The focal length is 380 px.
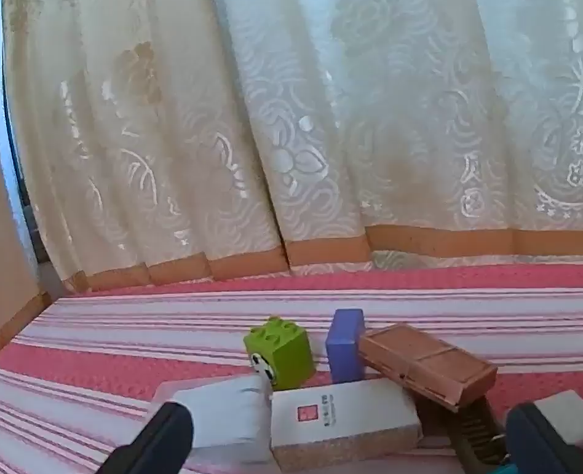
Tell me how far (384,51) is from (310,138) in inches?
4.37

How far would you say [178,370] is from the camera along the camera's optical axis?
0.29 meters

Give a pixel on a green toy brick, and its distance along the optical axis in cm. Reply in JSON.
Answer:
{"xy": [280, 351], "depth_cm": 22.7}

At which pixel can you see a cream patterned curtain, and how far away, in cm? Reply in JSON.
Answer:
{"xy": [358, 62], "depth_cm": 34.5}

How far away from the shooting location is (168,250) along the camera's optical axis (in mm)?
449

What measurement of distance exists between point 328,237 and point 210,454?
252mm

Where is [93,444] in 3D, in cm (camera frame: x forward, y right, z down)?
(21.4, -15.0, 13.9)

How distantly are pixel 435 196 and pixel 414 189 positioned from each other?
2.3cm

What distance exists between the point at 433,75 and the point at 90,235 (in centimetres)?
45.2

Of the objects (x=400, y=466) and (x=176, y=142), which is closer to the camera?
(x=400, y=466)

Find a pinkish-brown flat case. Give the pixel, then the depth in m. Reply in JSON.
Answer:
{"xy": [430, 363], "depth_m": 0.177}

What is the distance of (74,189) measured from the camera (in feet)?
1.45

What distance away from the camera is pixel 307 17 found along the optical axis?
1.134ft

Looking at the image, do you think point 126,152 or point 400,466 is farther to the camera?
point 126,152

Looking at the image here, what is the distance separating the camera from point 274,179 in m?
0.37

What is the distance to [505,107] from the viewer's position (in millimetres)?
314

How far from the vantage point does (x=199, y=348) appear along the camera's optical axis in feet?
1.03

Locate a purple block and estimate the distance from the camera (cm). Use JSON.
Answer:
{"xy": [345, 343], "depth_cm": 21.9}

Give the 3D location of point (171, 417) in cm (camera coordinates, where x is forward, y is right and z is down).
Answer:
(9.0, -3.4, 4.7)

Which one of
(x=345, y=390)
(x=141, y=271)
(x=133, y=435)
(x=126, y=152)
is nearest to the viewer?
(x=345, y=390)

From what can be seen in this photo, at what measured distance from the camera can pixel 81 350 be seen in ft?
1.15
